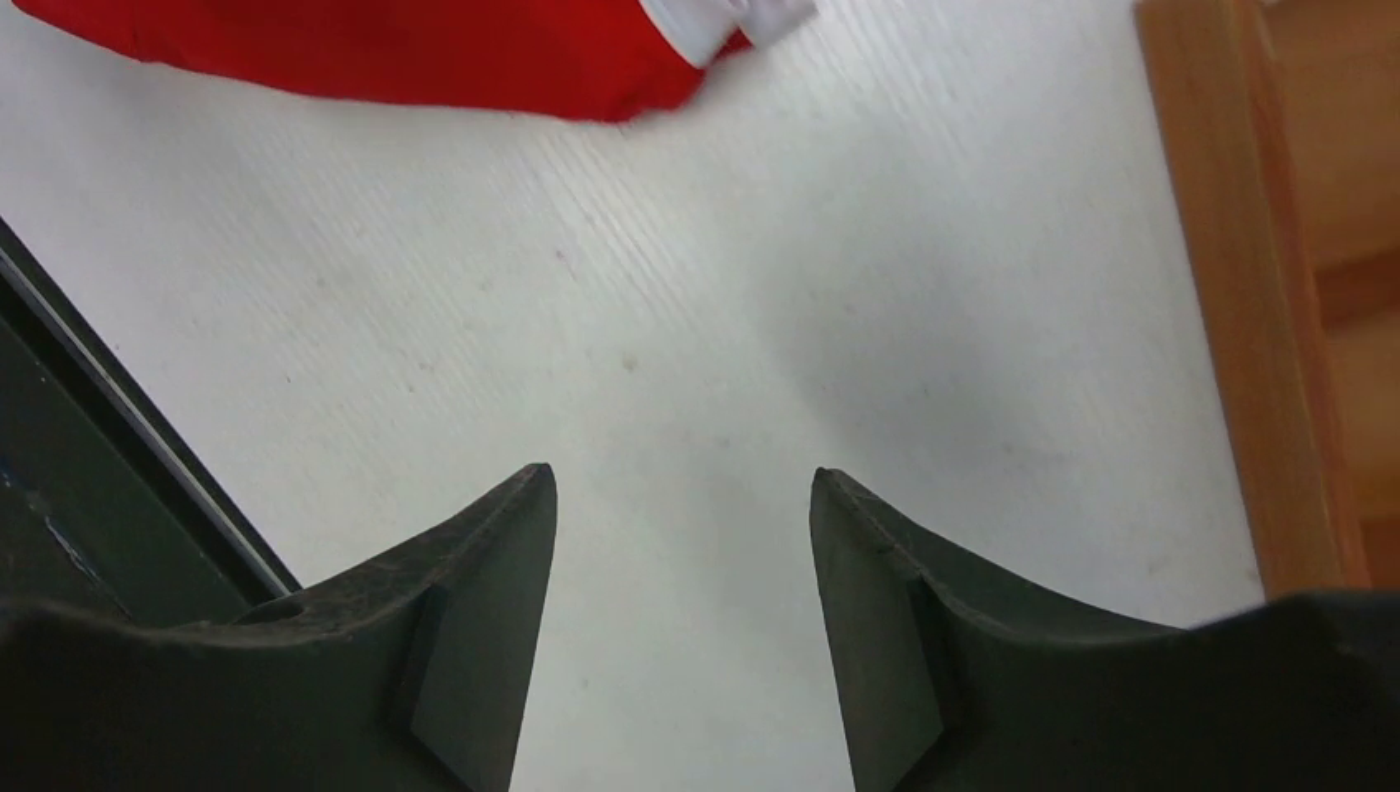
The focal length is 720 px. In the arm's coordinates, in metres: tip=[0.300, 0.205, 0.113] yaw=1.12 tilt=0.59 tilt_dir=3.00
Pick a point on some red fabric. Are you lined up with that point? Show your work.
Red fabric: pixel (570, 58)
Where the gripper would land: (743, 359)
Error right in the picture ~ -0.054 m
Error up in the picture ~ 0.094 m
Picture right, in the arm's axes = (cos(yaw), sin(yaw)) = (cos(1.12), sin(1.12)) = (0.436, 0.900)
Picture up, in the arm's axes = (-sin(yaw), cos(yaw)) = (-0.900, 0.436)
Move = error right * picture right + error up * picture up = -0.054 * (0.436, 0.900) + 0.094 * (-0.900, 0.436) = (-0.108, -0.008) m
Goal = tip + move = (0.300, 0.205) + (-0.108, -0.008) = (0.192, 0.197) m
Length of the move = sqrt((-0.108)**2 + (-0.008)**2) = 0.108 m
Lined up (within 0.02 m)? 0.108 >= 0.02, so no
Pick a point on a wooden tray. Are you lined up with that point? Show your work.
Wooden tray: pixel (1275, 73)
Where the gripper would land: (743, 359)
Error right in the picture ~ 0.120 m
Error up in the picture ~ 0.083 m
Picture right, in the arm's axes = (cos(yaw), sin(yaw)) = (cos(1.12), sin(1.12)) = (0.436, 0.900)
Picture up, in the arm's axes = (-sin(yaw), cos(yaw)) = (-0.900, 0.436)
Move = error right * picture right + error up * picture up = 0.120 * (0.436, 0.900) + 0.083 * (-0.900, 0.436) = (-0.022, 0.144) m
Goal = tip + move = (0.300, 0.205) + (-0.022, 0.144) = (0.278, 0.349) m
Length of the move = sqrt((-0.022)**2 + 0.144**2) = 0.146 m
Lined up (within 0.02 m)? 0.146 >= 0.02, so no
